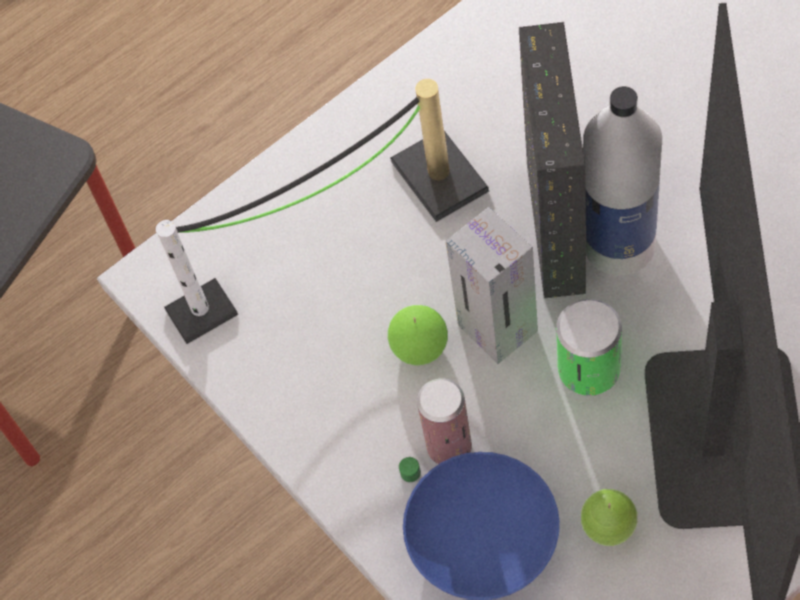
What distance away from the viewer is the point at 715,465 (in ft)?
6.232

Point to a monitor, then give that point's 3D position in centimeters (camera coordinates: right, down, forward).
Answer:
[731,370], at (33.9, 7.2, 171.1)

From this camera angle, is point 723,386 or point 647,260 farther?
point 647,260

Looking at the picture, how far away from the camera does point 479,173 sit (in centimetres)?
213.1

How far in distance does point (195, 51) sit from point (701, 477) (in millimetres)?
1814

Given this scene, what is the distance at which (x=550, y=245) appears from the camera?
75.77 inches

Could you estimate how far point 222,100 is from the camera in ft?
10.890

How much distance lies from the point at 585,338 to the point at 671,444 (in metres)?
0.164

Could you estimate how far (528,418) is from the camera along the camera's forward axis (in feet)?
6.435

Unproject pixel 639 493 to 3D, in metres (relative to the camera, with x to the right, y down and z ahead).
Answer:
(0.273, 0.220, 1.903)

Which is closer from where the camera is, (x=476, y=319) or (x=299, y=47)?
(x=476, y=319)

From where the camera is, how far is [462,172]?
2117 millimetres

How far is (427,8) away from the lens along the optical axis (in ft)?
11.083

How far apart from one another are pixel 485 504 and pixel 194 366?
0.402m

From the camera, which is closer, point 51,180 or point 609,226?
point 609,226

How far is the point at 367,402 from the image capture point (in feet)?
6.537

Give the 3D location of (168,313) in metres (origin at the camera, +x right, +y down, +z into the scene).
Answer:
(-0.286, 0.017, 2.063)

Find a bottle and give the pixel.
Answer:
[622,184]

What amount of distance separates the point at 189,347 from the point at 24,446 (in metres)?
0.963
